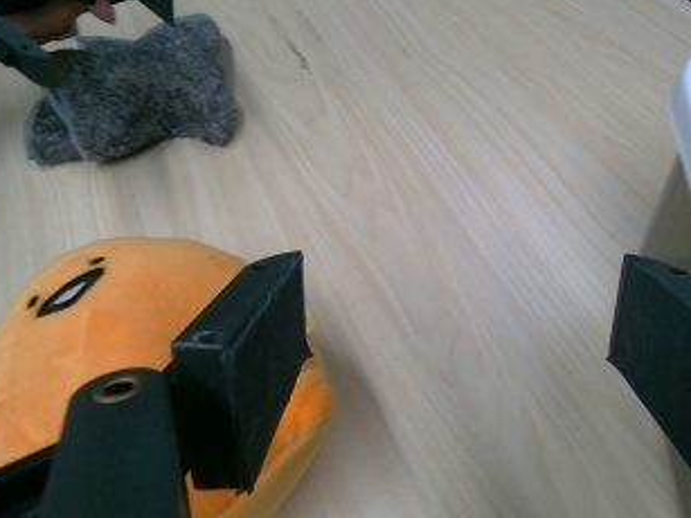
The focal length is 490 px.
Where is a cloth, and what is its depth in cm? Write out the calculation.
Position in the image: (145, 93)
Edges: (36, 104), (224, 78)
Apparent span = sqrt((224 - 36)^2 + (104 - 78)^2) = 190 px
Real span: about 14.0 cm
Distance from the camera = focal length * real span / apparent span = 490 * 14.0 / 190 = 36.1 cm
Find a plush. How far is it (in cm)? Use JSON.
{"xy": [97, 316], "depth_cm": 17.3}
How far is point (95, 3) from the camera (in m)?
0.327
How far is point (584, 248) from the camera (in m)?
0.299
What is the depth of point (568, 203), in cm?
31.9
